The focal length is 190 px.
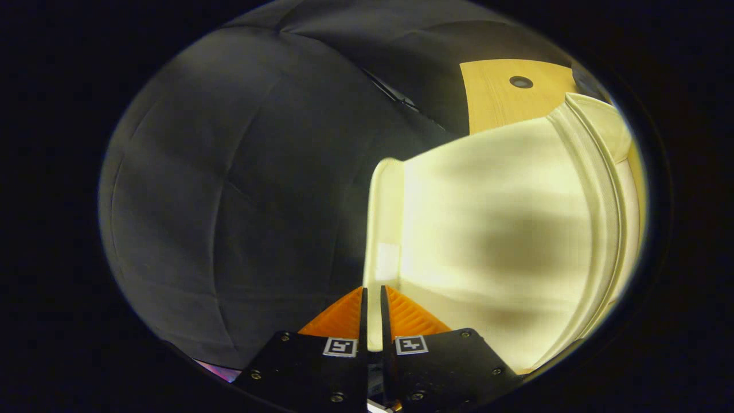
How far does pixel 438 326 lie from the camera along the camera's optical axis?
0.271 feet

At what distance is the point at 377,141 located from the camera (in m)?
0.557

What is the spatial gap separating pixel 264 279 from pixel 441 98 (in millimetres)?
930

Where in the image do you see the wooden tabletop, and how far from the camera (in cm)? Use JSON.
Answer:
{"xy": [494, 97], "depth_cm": 25.9}

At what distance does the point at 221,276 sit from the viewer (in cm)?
30.7

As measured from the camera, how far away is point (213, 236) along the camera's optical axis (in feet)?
0.978

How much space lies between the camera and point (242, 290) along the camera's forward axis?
0.340 meters

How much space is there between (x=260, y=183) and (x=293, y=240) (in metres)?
0.178

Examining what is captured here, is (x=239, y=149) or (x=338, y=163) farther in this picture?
(x=338, y=163)

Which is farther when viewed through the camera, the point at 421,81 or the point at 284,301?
the point at 421,81

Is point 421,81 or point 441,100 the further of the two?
point 441,100

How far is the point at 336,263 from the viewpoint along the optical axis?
0.534 meters

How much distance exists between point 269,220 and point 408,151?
537mm

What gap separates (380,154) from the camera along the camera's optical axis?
1.885 feet

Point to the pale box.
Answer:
(505, 241)

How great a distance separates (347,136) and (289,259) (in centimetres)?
41.2

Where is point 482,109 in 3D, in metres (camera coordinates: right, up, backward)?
(0.228, 0.247, -0.281)

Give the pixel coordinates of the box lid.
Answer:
[382, 230]

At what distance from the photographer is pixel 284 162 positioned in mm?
397

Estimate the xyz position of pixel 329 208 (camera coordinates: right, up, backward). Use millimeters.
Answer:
(-114, 17, -496)
